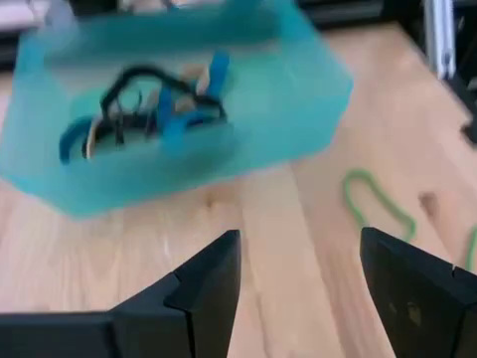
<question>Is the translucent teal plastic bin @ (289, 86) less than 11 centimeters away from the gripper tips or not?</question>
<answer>no</answer>
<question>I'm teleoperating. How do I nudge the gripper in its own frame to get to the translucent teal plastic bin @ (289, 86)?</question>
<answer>right 1.1 centimeters, up 3.5 centimeters, forward 26.2 centimeters</answer>
